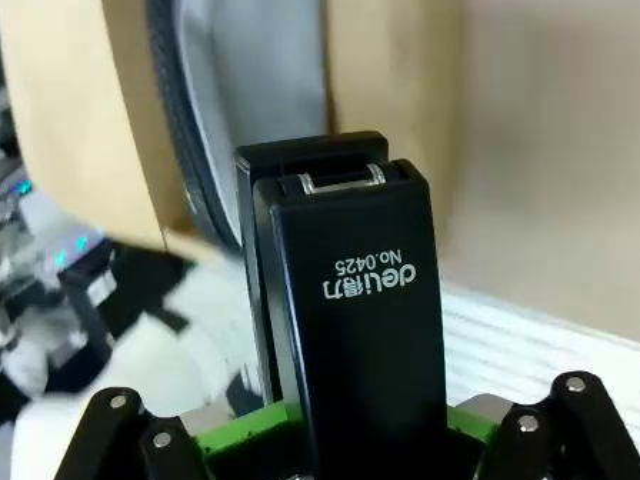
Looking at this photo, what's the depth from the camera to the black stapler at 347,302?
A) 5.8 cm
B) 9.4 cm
B
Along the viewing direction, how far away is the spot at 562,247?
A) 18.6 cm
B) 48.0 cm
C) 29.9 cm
C
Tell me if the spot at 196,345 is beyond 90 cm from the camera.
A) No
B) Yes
A
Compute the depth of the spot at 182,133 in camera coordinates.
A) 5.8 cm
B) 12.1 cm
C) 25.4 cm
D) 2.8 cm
C
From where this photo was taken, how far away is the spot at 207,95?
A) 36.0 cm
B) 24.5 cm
B
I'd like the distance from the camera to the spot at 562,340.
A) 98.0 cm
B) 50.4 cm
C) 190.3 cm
B
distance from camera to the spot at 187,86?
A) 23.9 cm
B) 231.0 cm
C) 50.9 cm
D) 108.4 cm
A
